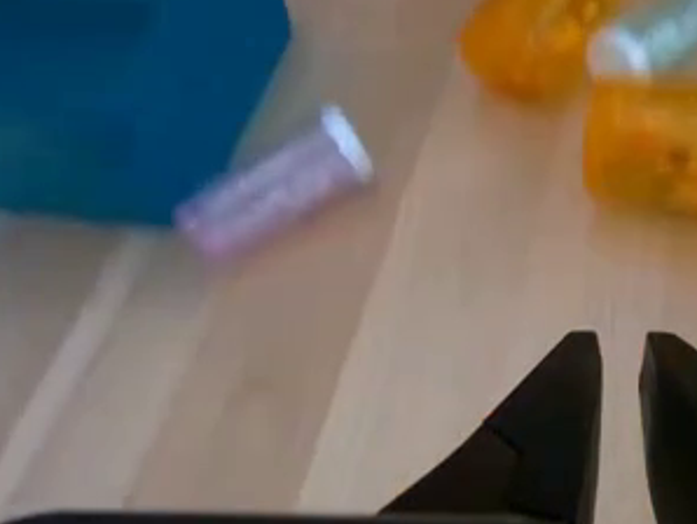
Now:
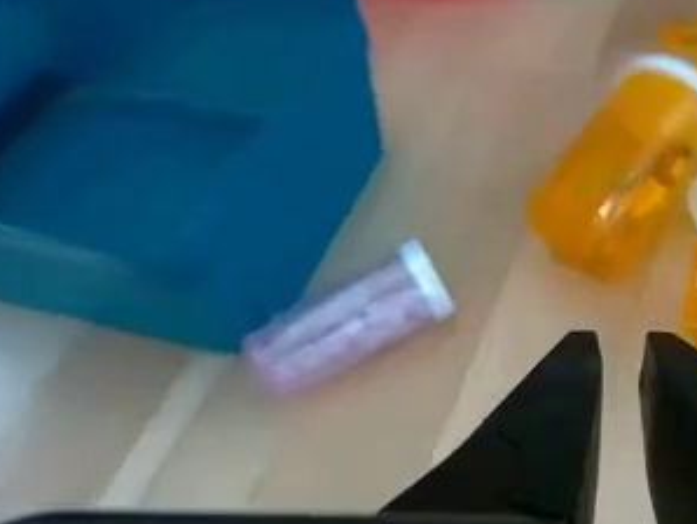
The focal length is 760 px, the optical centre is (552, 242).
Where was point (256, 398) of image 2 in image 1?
[191, 269]
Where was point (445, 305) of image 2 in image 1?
[367, 168]
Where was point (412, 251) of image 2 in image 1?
[332, 118]
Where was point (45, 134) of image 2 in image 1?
out of view
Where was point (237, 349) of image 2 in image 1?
[169, 220]
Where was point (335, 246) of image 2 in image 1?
[253, 126]
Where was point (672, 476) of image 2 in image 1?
on the gripper
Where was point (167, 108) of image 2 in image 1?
[59, 4]
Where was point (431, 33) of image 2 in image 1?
out of view
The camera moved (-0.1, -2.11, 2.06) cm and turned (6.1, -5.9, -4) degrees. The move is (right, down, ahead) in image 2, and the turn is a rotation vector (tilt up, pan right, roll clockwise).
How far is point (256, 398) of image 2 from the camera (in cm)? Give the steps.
Same point in image 1: (191, 269)
Lens distortion: small
With the camera's turn undone = (191, 269) rotated by (-6.1, 5.9, 4) degrees = (277, 326)
Shift in y = 326 - 398 = -72 px
Pixels from centre = 326 - 242 = 84 px
Depth = (focal length * move down - pixels from centre * move ahead) / shift = (760 * (-2.11) - 84 * 2.06) / (-72) = (-1603.6 - 173.04) / (-72) = -1776.64 / (-72) = 24.7 cm
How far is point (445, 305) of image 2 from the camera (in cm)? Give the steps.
Same point in image 1: (367, 168)
Lens distortion: small
With the camera's turn undone = (367, 168) rotated by (-6.1, 5.9, 4) degrees = (452, 240)
Shift in y = 240 - 305 = -65 px
Pixels from centre = 240 - 242 = -2 px
Depth = (focal length * move down - pixels from centre * move ahead) / shift = (760 * (-2.11) - (-2) * 2.06) / (-65) = (-1603.6 - (-4.12)) / (-65) = -1599.48 / (-65) = 24.6 cm
